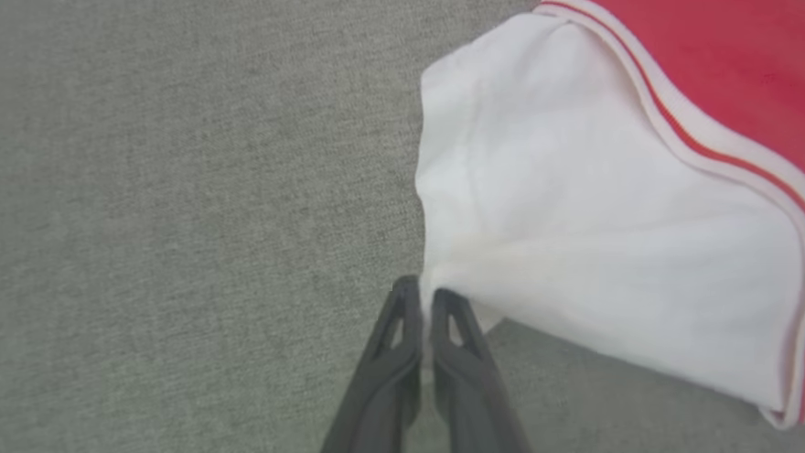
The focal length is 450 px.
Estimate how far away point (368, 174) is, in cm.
14.6
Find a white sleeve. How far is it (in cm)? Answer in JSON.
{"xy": [597, 232], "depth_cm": 12.8}
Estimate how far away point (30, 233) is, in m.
0.147
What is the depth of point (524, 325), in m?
0.133
